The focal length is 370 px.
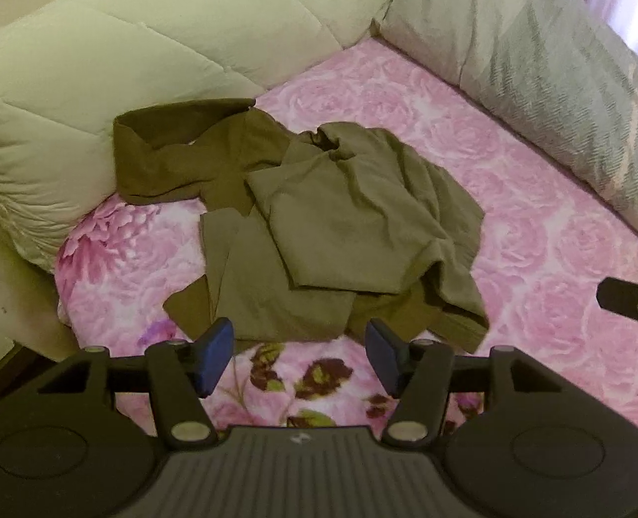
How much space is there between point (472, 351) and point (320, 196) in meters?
0.266

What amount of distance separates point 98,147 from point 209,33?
239 millimetres

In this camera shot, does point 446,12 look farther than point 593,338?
Yes

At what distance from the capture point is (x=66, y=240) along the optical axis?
478mm

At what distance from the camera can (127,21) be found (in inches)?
15.38

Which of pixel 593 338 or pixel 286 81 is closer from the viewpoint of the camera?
pixel 593 338

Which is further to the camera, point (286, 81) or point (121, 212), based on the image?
point (286, 81)

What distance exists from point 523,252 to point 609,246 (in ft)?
0.663

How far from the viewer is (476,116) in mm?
620

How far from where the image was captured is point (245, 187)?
1.635ft

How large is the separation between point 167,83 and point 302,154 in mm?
230

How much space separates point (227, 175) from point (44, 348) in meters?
0.409

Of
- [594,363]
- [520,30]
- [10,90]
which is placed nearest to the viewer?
[10,90]

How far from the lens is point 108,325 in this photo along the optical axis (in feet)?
1.325

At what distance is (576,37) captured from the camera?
1.699 ft

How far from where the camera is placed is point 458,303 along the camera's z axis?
0.377 meters

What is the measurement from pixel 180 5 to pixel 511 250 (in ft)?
1.979

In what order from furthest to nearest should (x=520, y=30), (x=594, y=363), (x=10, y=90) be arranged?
(x=520, y=30)
(x=594, y=363)
(x=10, y=90)

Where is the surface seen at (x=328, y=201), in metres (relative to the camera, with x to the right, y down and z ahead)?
(0.013, -0.072, 0.467)

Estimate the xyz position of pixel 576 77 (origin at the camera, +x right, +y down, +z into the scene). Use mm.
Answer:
(482, -326, 503)

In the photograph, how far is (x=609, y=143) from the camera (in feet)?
1.584

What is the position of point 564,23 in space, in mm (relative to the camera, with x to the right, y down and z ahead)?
(515, -474, 523)

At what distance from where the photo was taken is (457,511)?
0.043m
